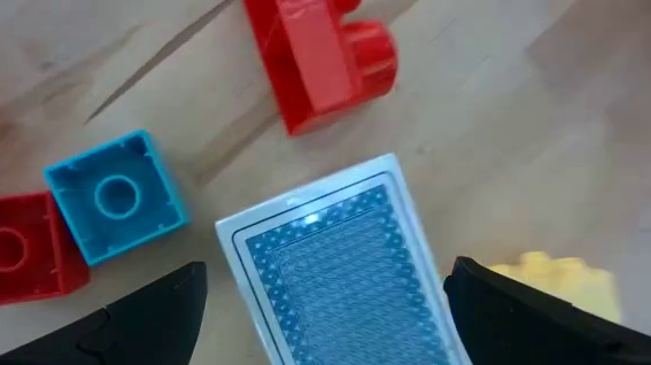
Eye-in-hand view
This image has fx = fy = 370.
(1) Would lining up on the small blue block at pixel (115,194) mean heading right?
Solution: No
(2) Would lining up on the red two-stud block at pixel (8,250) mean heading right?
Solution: No
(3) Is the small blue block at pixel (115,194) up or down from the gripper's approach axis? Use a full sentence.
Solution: To aim directly at the small blue block at pixel (115,194), the end effector must shift, in its own frame, up.
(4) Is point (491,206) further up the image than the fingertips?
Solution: Yes.
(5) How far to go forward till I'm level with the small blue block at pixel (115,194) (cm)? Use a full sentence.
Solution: Counting only the direction the gripper points, the small blue block at pixel (115,194) is ahead of the jaw tips by 1.3 cm.
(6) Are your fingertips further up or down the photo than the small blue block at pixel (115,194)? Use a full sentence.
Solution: In the photo, the fingertips appear further down.
